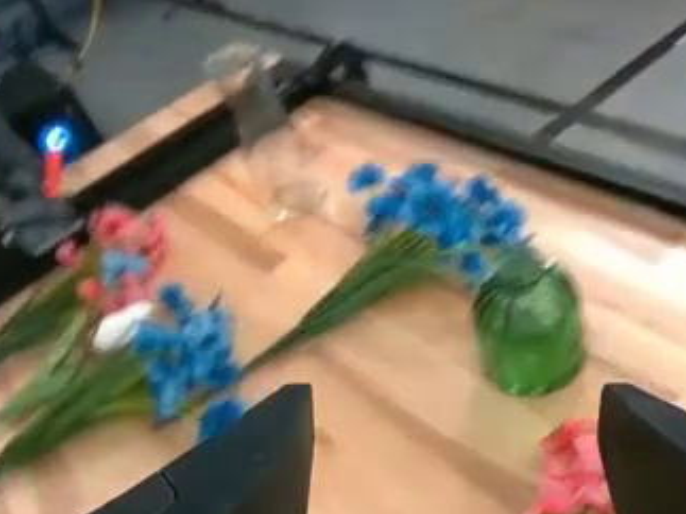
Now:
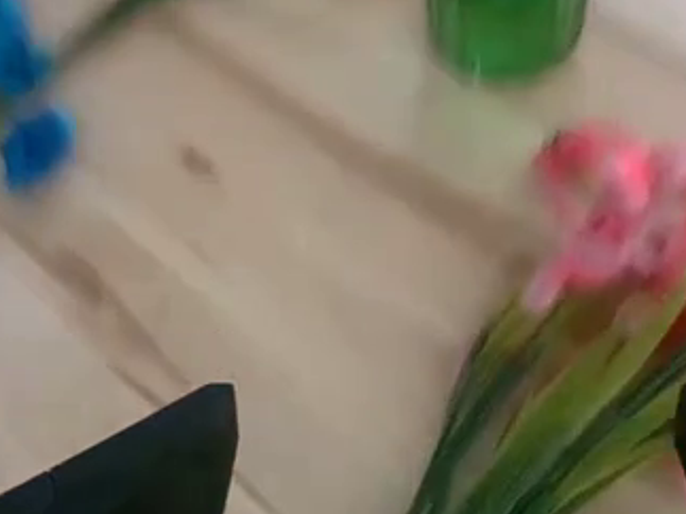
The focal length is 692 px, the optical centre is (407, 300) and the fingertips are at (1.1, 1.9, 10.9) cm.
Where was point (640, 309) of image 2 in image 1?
out of view
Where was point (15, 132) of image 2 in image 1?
[208, 412]
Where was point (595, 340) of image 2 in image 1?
out of view
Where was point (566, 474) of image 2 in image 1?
out of view
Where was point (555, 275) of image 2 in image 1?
[546, 512]
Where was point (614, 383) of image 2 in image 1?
out of view
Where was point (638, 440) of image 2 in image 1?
out of view
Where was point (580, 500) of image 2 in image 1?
out of view
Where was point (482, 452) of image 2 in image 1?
out of view
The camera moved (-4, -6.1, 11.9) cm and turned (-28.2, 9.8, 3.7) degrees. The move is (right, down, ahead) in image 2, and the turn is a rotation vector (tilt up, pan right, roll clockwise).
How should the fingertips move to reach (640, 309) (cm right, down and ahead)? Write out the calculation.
Same point in image 1: out of view, so can't triangulate
Estimated depth ~ 20.1 cm
Right of the camera = (x - centre x) * depth / focal length = (640 - 407) * 20.1 / 692 = 6.8 cm
Down from the camera = (y - centre y) * depth / focal length = (309 - 300) * 20.1 / 692 = 0.3 cm
Offset = (right, down, depth) - fingertips = (6.8, 0.3, 20.1) - (1.1, 1.9, 10.9) = (5.7, -1.6, 9.2) cm
Would closing now pinch that exact spot? no
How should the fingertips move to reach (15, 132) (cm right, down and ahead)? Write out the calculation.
Same point in image 1: (208, 412)
Lens distortion: too large to triangulate
Estimated depth ~ 28.9 cm
Right of the camera ~ -16.6 cm
Down from the camera ~ -7.1 cm
Offset = (right, down, depth) - fingertips = (-16.6, -7.1, 28.9) - (1.1, 1.9, 10.9) = (-17.7, -9.0, 18.0) cm
Would closing now pinch that exact spot? no
